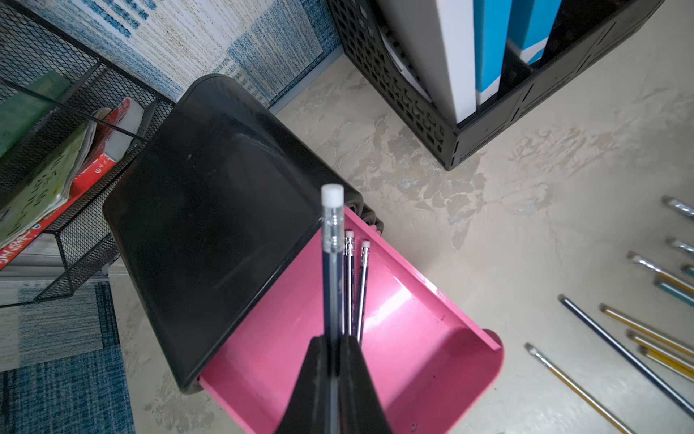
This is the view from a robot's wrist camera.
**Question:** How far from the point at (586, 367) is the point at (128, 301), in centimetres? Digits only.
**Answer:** 66.4

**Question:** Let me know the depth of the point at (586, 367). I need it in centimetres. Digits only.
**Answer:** 23.2

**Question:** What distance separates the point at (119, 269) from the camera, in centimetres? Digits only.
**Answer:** 47.9

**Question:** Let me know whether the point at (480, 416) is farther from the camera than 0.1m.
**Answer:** Yes

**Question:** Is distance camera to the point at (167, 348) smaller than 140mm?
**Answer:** No

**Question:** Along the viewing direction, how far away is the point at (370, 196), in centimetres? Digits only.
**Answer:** 33.7

